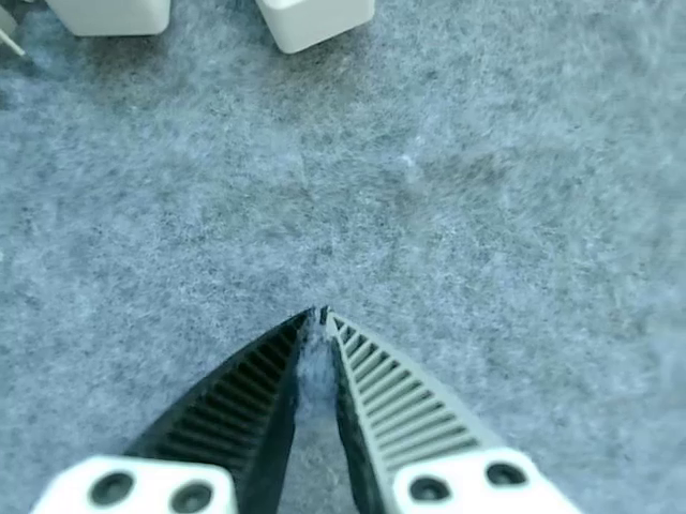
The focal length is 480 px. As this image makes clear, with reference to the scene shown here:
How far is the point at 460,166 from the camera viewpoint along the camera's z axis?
0.448 feet

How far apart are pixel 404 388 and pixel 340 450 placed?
0.145ft

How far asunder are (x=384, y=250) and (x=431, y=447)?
6.3cm

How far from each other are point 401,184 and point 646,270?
71mm

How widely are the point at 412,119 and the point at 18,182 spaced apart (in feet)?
0.383

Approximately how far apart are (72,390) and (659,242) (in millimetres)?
169

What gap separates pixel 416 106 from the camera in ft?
0.453

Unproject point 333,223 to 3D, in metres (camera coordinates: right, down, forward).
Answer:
(-0.003, -0.010, 0.137)

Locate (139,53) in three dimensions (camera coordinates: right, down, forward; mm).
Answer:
(-60, -60, 144)

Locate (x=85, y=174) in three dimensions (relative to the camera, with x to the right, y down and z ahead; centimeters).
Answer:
(-7.5, -2.4, 14.2)

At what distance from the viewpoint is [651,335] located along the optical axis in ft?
0.430

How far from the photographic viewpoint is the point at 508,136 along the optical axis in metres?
0.137

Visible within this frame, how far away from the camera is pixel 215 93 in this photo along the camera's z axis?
0.464 ft

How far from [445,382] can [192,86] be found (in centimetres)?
11.2

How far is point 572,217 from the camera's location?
134 millimetres

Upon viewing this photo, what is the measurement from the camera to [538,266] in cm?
13.4

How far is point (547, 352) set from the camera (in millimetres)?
132

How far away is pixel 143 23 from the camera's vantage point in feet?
0.450
